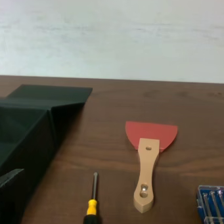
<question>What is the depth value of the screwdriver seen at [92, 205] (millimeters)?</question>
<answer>257 mm</answer>
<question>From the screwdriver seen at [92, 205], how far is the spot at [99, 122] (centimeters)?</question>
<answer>19.4 cm</answer>
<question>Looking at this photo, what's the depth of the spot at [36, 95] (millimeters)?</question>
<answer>523 mm</answer>
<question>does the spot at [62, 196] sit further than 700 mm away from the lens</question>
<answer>No</answer>
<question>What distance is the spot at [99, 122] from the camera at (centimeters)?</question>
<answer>42.9 cm</answer>
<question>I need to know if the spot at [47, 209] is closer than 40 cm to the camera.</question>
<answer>Yes</answer>
